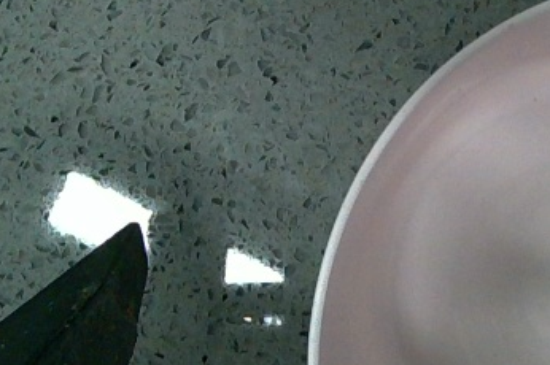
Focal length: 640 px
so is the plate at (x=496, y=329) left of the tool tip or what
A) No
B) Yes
A)
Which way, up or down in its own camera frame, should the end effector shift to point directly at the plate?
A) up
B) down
B)
